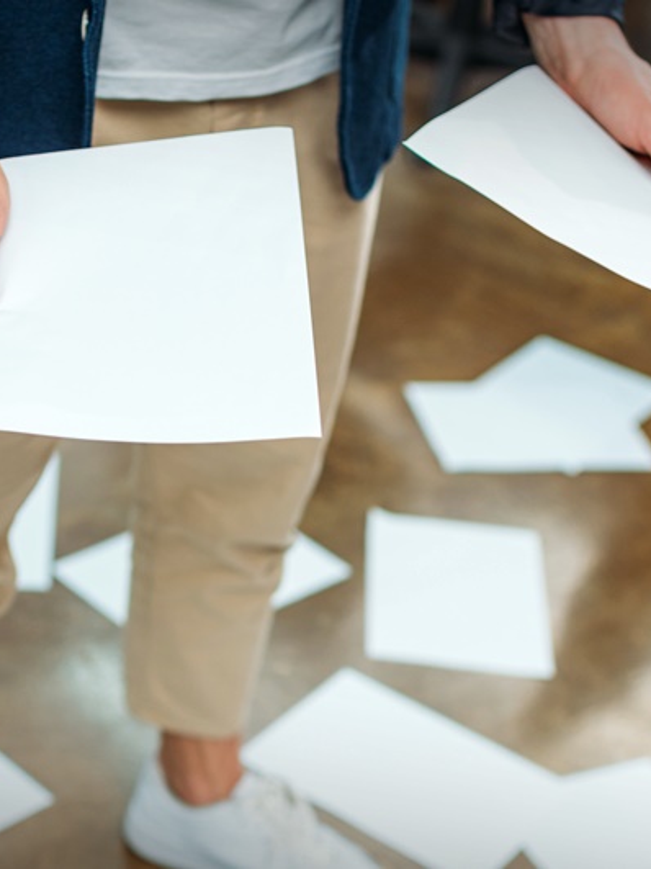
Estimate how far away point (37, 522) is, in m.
1.916
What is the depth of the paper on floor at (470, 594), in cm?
187.7
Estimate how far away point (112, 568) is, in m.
1.876
